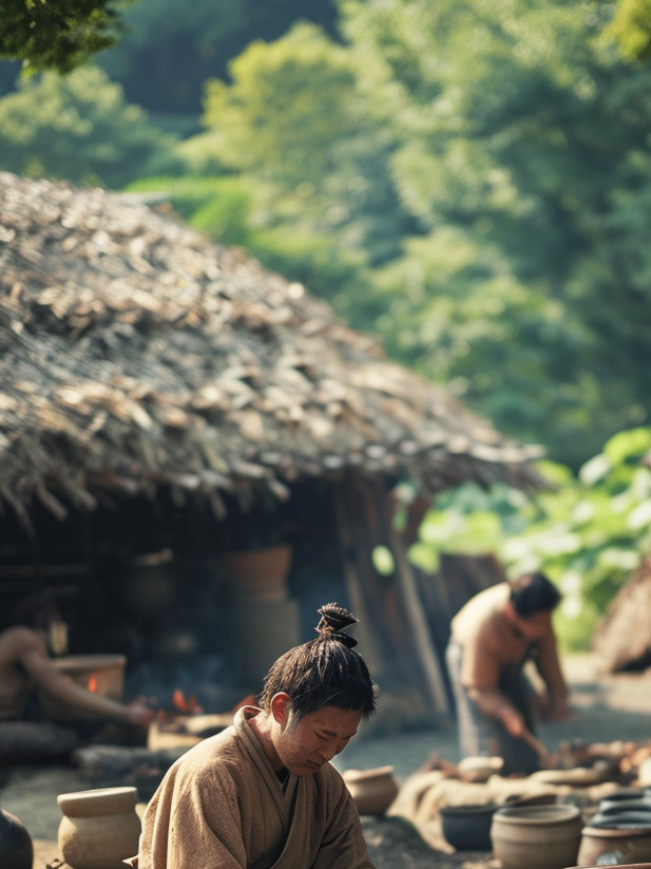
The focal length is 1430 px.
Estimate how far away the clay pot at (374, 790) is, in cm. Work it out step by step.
Edges: (346, 786), (399, 786)
Physical size ~ 29.6 cm
Size in the image = 399 - 346 = 53 px
Distance = focal length * physical size / size in the image = 1430 * 29.6 / 53 = 798.6 cm
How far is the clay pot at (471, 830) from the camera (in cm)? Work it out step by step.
Edges: (439, 812), (495, 812)
Physical size ~ 30.5 cm
Size in the image = 495 - 439 = 56 px
Distance = focal length * physical size / size in the image = 1430 * 30.5 / 56 = 778.8 cm
